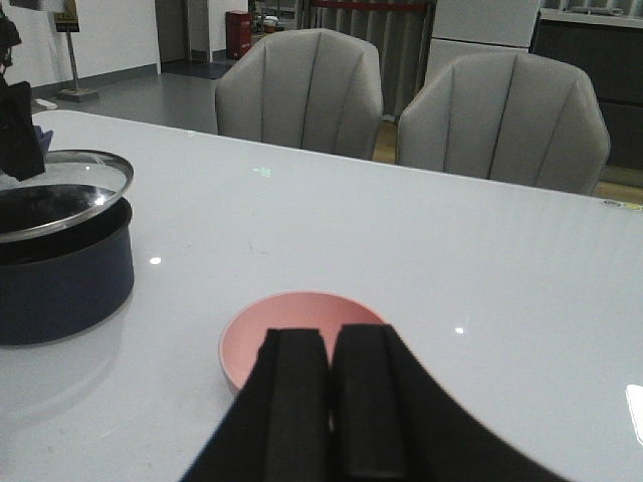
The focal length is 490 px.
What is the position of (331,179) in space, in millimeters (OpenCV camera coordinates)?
(10, -87, 831)

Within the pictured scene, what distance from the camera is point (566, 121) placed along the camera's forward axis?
115.3cm

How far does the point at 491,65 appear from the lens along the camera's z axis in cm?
123.1

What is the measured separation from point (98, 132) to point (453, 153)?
83.0 cm

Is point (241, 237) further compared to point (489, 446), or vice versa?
point (241, 237)

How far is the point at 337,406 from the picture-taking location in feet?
0.309

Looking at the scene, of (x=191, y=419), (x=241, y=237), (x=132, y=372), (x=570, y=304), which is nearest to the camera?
(x=191, y=419)

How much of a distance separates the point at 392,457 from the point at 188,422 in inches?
13.21

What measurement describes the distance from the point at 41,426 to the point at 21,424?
1.5 cm

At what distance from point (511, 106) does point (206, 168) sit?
796 mm

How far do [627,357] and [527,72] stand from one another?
924 millimetres

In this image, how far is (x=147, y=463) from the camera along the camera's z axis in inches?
13.42

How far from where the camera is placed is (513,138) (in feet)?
4.047

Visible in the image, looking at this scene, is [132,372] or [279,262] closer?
[132,372]

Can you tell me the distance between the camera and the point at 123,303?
493mm

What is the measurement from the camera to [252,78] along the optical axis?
1.359 meters

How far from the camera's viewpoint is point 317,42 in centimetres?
137.1

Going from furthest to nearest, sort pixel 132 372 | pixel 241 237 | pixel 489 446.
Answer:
1. pixel 241 237
2. pixel 132 372
3. pixel 489 446

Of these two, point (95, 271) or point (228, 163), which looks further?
point (228, 163)

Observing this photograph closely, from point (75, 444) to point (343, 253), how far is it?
35.0cm

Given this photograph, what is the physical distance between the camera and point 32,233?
0.400m

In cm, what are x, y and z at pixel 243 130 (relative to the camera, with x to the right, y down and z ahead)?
(-23.0, -28.2, 138.3)

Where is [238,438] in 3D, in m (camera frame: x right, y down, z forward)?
(-0.013, 0.032, 0.076)
